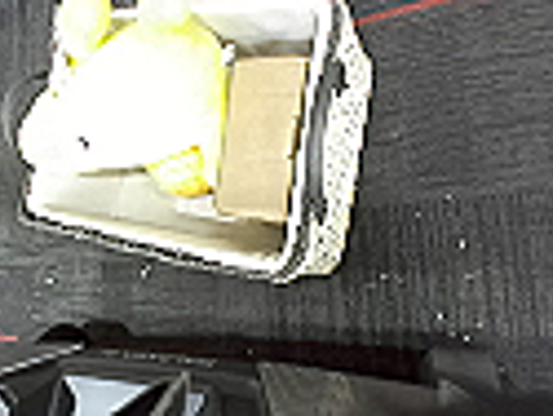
(1) Tell me which of the surface at x=157, y=50 and the surface at x=77, y=165 sits nearer to the lens. Return JSON.
Solution: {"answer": "surface at x=157, y=50"}
(2) Give me the direct distance from the surface at x=484, y=325 to the surface at x=245, y=227. (in cm) Return JSON.
Solution: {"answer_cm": 30.3}
(3) For the surface at x=245, y=227 and the surface at x=121, y=276, whose distance to the camera is larger? Return JSON.
Solution: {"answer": "surface at x=121, y=276"}
